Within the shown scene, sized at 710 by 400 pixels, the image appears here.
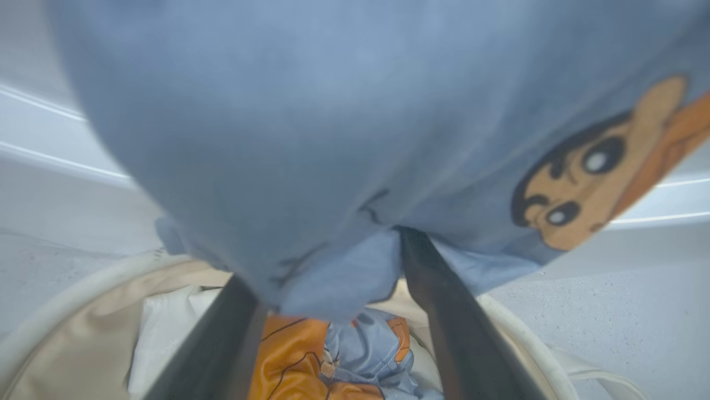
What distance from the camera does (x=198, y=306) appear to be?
0.623 ft
